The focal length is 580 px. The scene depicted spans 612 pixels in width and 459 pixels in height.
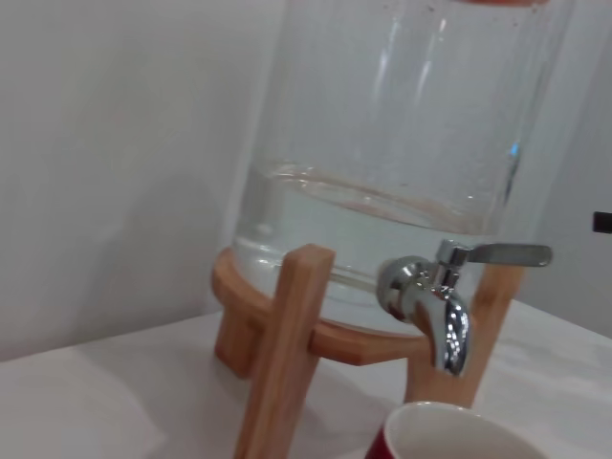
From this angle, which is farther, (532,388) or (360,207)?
(532,388)

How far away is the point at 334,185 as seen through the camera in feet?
1.01

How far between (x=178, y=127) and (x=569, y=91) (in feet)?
3.15

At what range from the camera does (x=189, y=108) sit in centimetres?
42.3

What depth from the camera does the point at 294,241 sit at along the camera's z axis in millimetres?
298

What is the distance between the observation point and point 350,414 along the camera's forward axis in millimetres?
412

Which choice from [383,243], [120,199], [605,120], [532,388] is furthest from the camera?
[605,120]

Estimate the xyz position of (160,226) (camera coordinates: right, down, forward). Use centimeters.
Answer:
(-10.6, -0.5, 44.3)

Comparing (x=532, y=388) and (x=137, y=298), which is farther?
(x=532, y=388)

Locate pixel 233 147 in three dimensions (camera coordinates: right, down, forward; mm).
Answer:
(-53, -68, 472)

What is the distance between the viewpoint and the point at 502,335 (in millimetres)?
647

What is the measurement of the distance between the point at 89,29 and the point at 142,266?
0.18 metres

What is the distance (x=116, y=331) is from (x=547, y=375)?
40.5 cm

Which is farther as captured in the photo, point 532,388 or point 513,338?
point 513,338

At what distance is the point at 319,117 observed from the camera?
1.028 ft

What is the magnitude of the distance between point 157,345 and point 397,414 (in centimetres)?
23.6

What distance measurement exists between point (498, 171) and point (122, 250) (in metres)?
0.26

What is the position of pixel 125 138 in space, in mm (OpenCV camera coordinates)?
(-116, -63, 393)

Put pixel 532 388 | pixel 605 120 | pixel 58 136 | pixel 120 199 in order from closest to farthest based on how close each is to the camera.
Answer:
pixel 58 136 < pixel 120 199 < pixel 532 388 < pixel 605 120

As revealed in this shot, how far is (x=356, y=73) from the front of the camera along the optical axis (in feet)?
0.99

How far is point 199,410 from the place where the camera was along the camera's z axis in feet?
1.22

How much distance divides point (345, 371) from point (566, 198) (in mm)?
989

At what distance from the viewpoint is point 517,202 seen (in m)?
1.17
